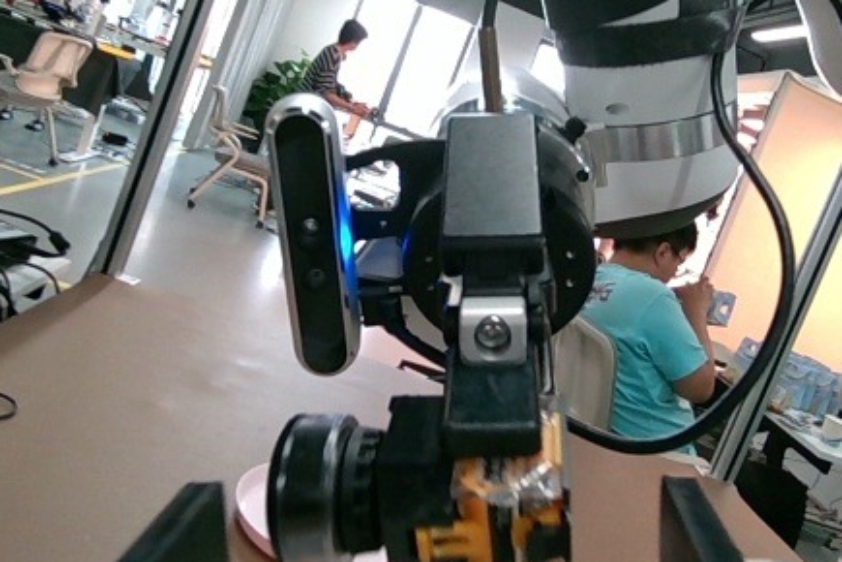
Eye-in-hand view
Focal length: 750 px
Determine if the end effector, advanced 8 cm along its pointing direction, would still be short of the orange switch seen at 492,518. no
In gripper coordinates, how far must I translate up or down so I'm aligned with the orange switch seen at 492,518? 2.3 cm down
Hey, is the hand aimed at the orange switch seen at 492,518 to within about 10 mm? no
